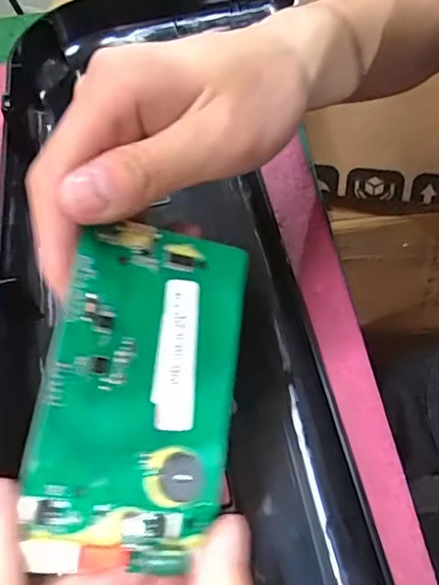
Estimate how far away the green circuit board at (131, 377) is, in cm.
18.1
